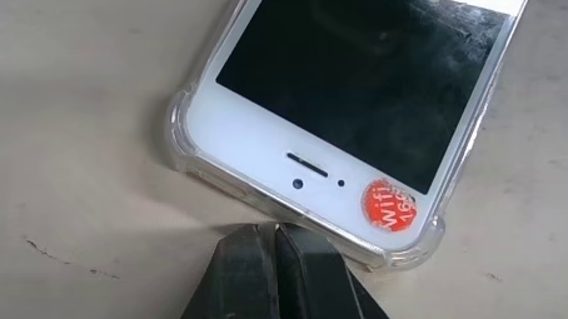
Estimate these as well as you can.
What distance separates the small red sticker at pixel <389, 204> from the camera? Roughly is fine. The small red sticker at pixel <389, 204> sits about 4 in away.
